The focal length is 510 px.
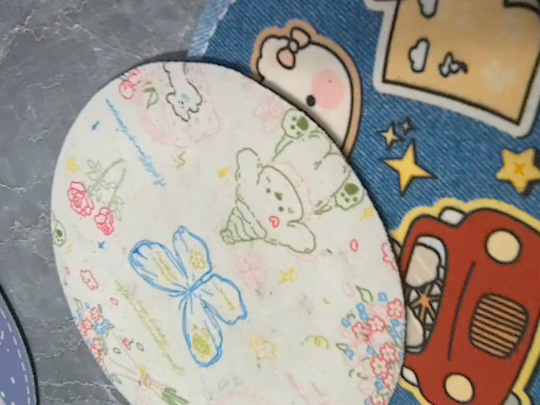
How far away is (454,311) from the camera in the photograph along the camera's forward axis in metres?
0.162

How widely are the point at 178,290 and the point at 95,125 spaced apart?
0.074 metres

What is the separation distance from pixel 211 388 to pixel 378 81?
0.491 feet

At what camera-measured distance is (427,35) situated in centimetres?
14.0

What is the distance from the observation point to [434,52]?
0.460 feet

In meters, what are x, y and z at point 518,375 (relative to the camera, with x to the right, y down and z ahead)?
(0.079, 0.051, 0.158)

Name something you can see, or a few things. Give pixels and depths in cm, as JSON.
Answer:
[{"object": "blue car coaster", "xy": [520, 194], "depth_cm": 14.0}, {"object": "butterfly coaster", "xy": [229, 265], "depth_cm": 20.4}]

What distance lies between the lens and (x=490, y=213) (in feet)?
0.479

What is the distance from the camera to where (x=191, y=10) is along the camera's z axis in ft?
0.581

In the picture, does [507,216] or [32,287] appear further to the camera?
[32,287]

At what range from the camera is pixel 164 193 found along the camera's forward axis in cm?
20.9

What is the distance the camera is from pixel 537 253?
14.3 centimetres

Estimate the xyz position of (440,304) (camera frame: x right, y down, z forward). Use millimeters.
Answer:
(56, 31, 164)

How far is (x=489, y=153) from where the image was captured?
140 millimetres

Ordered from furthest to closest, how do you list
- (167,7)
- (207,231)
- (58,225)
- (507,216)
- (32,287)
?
1. (32,287)
2. (58,225)
3. (207,231)
4. (167,7)
5. (507,216)

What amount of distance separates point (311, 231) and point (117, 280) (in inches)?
4.26

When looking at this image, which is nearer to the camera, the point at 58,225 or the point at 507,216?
the point at 507,216

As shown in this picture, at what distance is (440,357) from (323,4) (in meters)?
0.114
